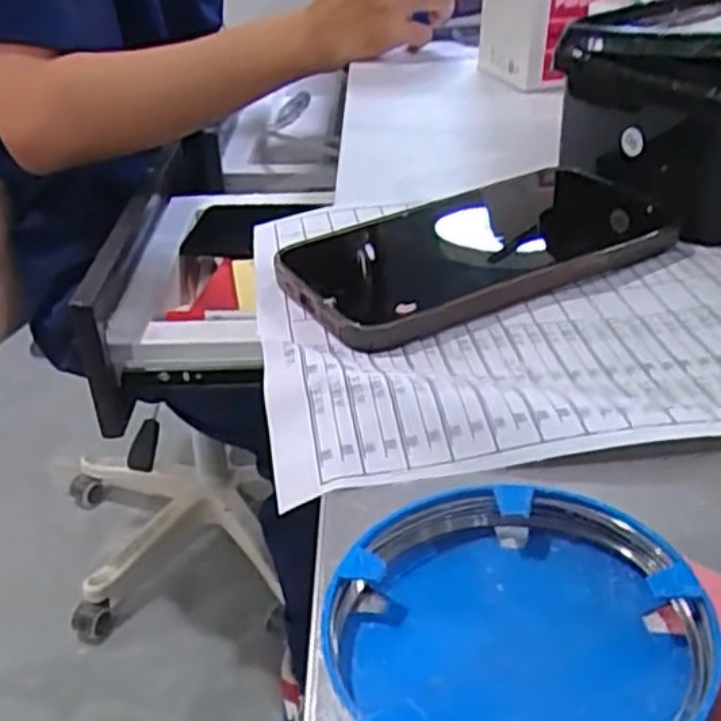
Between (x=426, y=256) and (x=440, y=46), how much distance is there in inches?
14.84

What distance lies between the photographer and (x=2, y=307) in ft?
3.303

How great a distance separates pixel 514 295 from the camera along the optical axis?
317 mm

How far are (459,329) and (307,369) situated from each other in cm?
6.8

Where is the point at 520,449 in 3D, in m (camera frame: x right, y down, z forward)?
(0.045, 0.026, 0.235)

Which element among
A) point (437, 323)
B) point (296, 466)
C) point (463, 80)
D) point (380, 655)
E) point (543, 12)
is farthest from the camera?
point (463, 80)

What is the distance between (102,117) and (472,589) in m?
0.668

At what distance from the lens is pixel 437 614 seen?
189 mm

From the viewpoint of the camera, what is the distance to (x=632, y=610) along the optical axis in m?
0.185

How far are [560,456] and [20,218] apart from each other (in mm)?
806

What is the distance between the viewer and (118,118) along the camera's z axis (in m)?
0.740

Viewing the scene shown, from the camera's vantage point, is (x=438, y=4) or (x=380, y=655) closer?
(x=380, y=655)

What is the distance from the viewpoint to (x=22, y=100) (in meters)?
0.733

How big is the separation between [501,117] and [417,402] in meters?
0.328

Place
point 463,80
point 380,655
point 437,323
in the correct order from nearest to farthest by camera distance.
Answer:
point 380,655
point 437,323
point 463,80

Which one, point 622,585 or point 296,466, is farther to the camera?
point 296,466

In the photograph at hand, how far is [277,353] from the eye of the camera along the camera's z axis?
0.282 metres

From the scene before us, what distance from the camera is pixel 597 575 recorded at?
0.193 metres

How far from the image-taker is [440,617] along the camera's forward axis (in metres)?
0.188

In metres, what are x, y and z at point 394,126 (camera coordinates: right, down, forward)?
(0.021, -0.144, 0.509)

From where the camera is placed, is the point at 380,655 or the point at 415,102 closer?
the point at 380,655

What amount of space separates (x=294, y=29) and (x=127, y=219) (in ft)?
0.635

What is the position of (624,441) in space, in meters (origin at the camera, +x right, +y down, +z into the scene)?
(0.074, 0.023, 0.234)
